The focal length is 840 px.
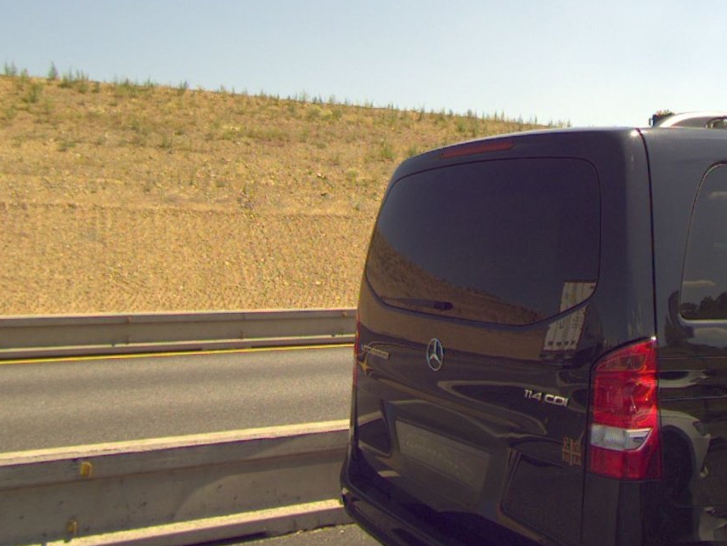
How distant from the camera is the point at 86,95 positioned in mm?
50235

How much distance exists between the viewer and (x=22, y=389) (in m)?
8.15

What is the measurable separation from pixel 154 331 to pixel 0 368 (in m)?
2.21

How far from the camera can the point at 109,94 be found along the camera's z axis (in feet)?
166

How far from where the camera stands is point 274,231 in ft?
6.06

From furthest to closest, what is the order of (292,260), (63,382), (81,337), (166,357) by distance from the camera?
(81,337)
(166,357)
(63,382)
(292,260)

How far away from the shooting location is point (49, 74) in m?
51.4

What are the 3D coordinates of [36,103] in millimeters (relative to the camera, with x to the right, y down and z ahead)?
(-18062, -9105, 47833)

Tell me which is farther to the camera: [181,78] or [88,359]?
[181,78]

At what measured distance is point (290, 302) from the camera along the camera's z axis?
74.3 inches

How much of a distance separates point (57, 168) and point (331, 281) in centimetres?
4407

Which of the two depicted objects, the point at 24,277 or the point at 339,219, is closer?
the point at 339,219

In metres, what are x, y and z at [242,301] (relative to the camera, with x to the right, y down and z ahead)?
(-0.26, 0.06, 1.84)

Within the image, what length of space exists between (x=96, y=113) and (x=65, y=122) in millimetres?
2164

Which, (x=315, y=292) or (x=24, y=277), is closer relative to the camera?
(x=315, y=292)

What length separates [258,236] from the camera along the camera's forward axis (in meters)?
1.84

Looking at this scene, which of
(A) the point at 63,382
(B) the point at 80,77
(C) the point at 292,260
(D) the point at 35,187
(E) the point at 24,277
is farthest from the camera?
(B) the point at 80,77

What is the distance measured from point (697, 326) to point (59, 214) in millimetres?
36327

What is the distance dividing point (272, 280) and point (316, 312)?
0.12m

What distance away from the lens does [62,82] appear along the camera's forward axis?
51070 millimetres

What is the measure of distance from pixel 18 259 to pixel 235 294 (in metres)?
33.3

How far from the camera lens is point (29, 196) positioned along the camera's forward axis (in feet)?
119

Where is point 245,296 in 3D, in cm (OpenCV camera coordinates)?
(-24, 5, 179)
